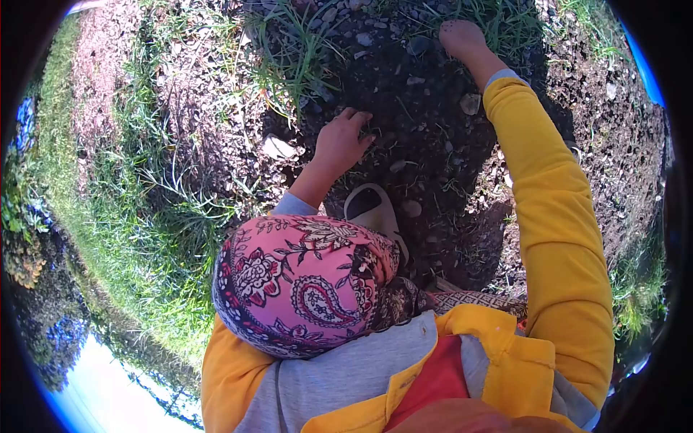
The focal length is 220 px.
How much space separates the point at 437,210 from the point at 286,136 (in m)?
0.392

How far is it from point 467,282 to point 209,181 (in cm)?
84.7

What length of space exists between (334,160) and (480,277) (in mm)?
582

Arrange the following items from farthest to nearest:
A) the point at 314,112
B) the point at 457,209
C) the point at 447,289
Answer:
1. the point at 447,289
2. the point at 457,209
3. the point at 314,112

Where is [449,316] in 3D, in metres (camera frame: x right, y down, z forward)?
(0.103, 0.096, 0.182)

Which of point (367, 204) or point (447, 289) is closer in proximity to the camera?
point (367, 204)

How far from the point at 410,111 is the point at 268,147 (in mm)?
307

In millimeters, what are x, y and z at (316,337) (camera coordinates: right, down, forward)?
(-22, 95, 158)

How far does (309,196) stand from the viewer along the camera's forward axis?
0.346 metres

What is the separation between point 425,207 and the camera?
19.60 inches

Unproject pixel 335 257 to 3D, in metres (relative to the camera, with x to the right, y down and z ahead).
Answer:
(-0.006, 0.032, 0.173)

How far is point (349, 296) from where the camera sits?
165 millimetres

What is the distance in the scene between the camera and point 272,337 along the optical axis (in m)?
0.142

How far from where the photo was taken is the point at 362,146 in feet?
1.197

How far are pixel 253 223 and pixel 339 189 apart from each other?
0.326m

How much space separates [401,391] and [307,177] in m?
0.304

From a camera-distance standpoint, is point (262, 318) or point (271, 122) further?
point (271, 122)

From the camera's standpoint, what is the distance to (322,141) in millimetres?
348

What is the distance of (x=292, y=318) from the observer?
144mm

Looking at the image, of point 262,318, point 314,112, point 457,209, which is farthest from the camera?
point 457,209

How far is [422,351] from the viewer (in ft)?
0.477

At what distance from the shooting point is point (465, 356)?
13.5cm

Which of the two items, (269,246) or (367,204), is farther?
(367,204)
